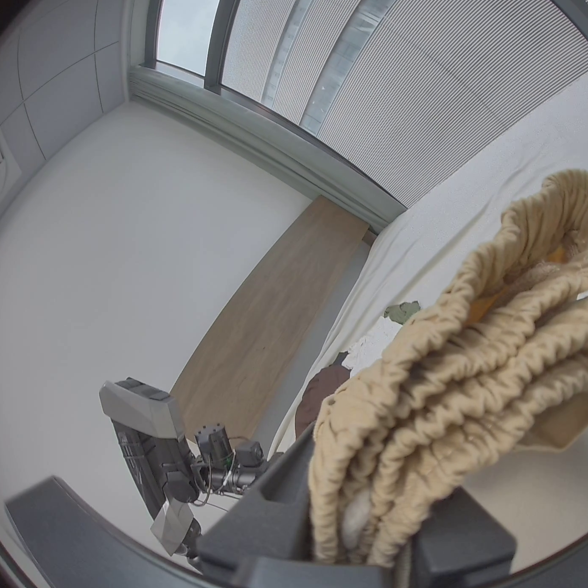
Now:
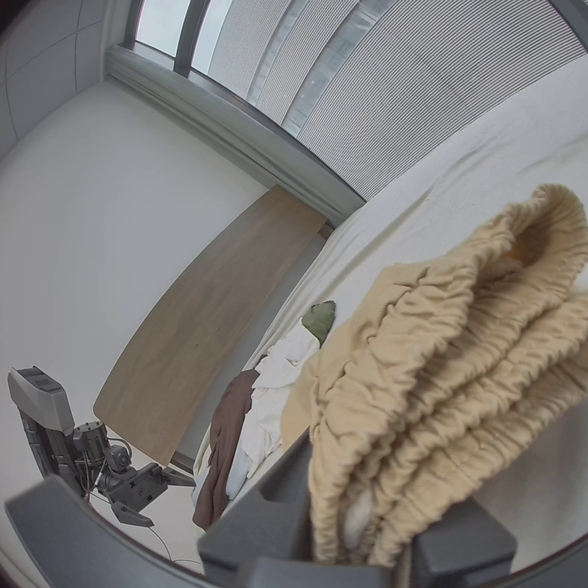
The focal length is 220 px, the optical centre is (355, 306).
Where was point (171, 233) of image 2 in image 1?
[227, 246]
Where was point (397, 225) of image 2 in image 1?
[461, 235]
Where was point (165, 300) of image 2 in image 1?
[229, 309]
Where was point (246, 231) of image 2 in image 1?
[298, 241]
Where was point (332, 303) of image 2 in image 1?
[417, 303]
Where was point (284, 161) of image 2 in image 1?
[328, 174]
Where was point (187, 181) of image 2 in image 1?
[234, 196]
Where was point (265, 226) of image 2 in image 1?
[315, 235]
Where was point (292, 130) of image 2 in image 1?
[331, 143]
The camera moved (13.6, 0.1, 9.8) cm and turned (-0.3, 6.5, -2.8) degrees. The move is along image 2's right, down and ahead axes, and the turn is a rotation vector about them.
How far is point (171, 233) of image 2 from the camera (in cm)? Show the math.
In image 1: (227, 246)
Lens distortion: too large to triangulate
Estimated depth ≈ 86.1 cm
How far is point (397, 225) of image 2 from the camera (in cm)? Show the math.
In image 1: (461, 235)
Lens distortion: too large to triangulate
Estimated depth ≈ 46.0 cm
